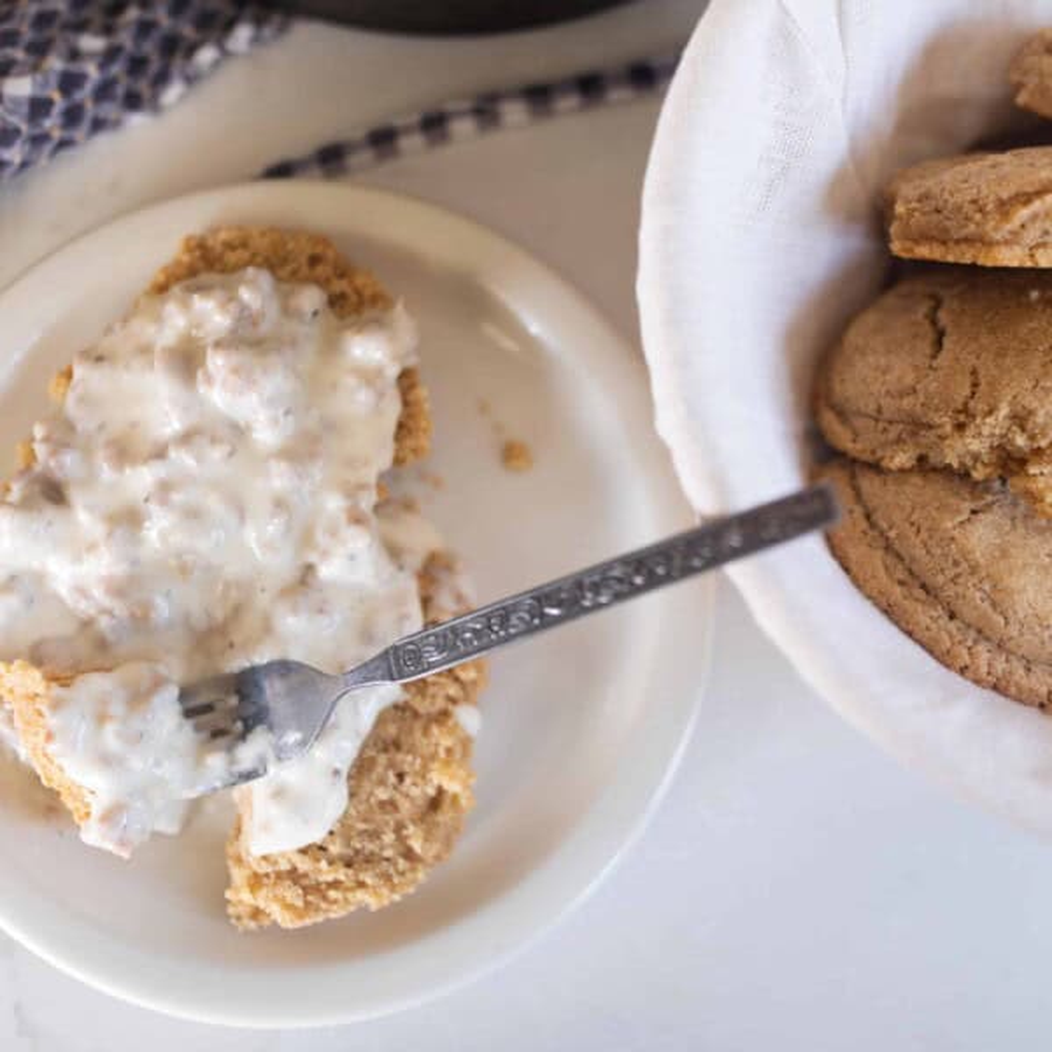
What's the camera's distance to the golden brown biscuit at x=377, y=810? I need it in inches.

~20.4 inches

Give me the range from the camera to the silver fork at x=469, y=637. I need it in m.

~0.461 metres

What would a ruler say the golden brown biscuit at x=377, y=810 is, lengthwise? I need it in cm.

~8.6 centimetres

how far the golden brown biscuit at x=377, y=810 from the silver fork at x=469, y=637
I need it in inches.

~3.2 inches

